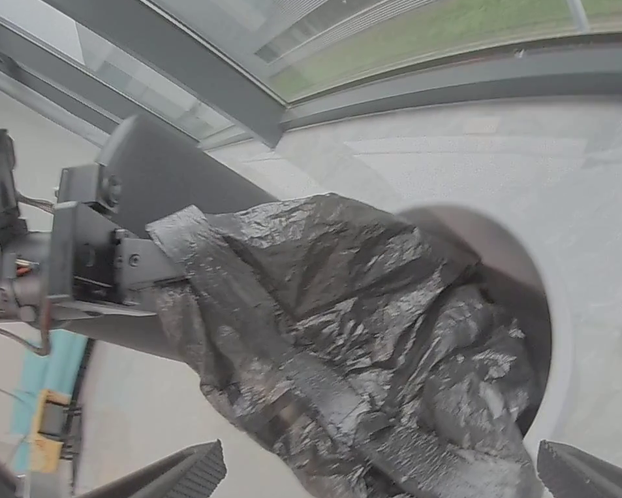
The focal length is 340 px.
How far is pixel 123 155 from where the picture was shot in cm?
39.2

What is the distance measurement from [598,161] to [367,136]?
1.787 feet

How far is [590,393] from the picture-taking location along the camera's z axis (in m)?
0.264

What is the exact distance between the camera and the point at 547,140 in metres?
0.427

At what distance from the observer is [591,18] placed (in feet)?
1.135

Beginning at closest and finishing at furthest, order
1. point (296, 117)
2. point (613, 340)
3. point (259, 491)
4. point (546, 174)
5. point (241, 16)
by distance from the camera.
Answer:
point (613, 340)
point (546, 174)
point (259, 491)
point (241, 16)
point (296, 117)

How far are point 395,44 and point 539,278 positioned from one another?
691 millimetres

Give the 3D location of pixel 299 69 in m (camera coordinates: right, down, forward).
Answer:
(-0.047, -0.534, 0.968)

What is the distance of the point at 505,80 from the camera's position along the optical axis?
48.9cm

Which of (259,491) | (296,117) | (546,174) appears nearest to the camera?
(546,174)

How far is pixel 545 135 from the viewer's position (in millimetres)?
433

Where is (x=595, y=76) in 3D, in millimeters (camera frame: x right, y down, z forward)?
(400, -266, 360)

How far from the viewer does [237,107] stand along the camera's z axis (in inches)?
44.90

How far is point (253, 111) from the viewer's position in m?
1.169

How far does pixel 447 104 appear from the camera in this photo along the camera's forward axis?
2.085 ft

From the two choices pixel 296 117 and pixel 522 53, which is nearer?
pixel 522 53

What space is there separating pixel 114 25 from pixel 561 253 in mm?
1261

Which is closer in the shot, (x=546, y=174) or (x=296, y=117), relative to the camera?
(x=546, y=174)

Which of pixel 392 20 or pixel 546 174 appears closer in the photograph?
pixel 546 174

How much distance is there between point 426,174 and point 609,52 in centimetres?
37.2

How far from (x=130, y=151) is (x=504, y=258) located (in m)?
0.426

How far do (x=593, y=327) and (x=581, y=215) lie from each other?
0.489ft

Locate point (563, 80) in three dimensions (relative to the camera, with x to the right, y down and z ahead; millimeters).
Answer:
(376, -274, 406)
